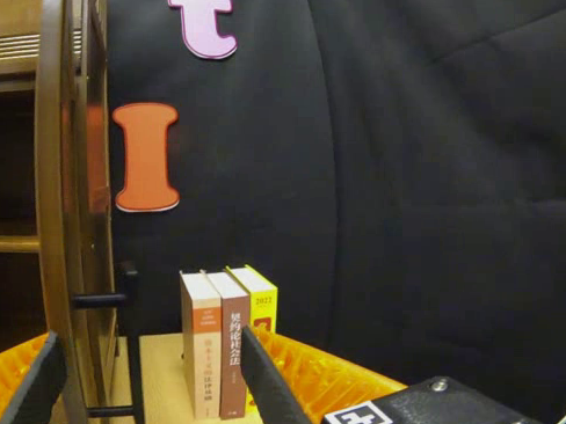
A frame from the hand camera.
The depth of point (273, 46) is 1.05 metres.
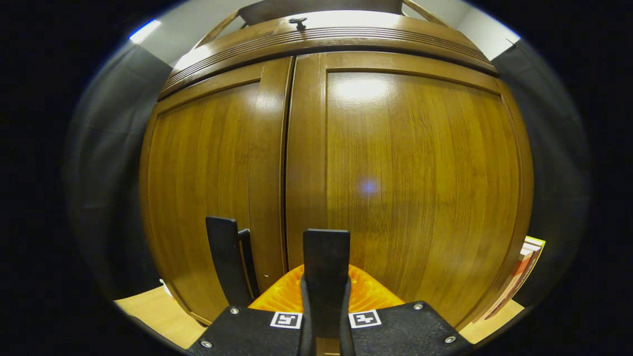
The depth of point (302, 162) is 0.14 metres.
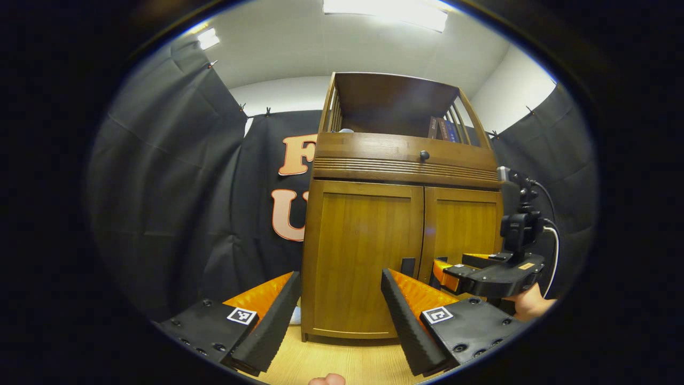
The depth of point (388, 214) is 0.38 metres.
